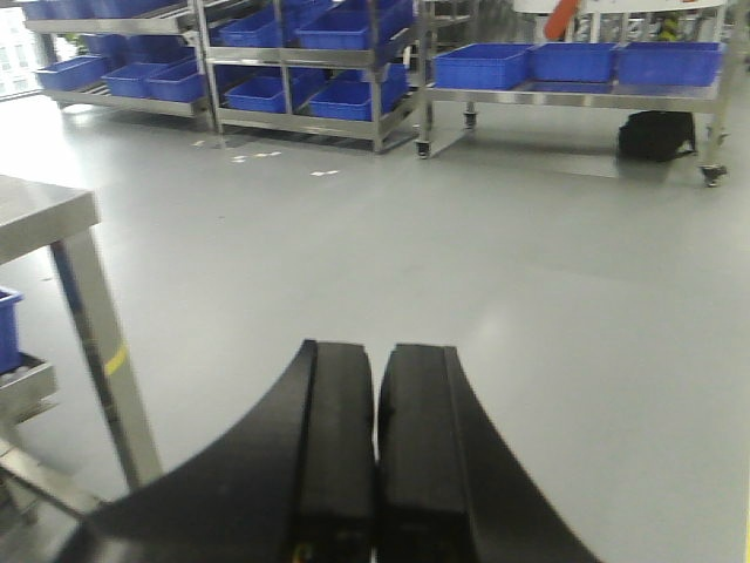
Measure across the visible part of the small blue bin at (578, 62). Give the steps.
Actual span ≈ 40.5 cm
Edge pixels: (531, 61), (613, 63)
Apparent span = √((613 − 531)² + (63 − 61)²) = 82 px
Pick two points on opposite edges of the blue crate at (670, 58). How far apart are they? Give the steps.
Actual span ≈ 20.9 cm
Edge pixels: (670, 42), (670, 85)
Apparent span = 85 − 42 = 43 px
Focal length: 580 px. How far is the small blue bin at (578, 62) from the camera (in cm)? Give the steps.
Distance from the camera = focal length × actual span ÷ apparent span = 580 × 40.5 ÷ 82 = 286.5 cm
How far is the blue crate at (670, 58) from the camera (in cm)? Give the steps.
Distance from the camera = focal length × actual span ÷ apparent span = 580 × 20.9 ÷ 43 = 281.9 cm
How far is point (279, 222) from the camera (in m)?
2.51
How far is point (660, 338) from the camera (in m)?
1.60
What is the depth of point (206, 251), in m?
2.30
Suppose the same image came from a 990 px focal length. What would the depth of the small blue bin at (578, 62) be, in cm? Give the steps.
Distance from the camera = focal length × actual span ÷ apparent span = 990 × 40.5 ÷ 82 = 489.0 cm
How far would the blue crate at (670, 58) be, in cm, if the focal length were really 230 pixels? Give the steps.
Distance from the camera = focal length × actual span ÷ apparent span = 230 × 20.9 ÷ 43 = 111.8 cm
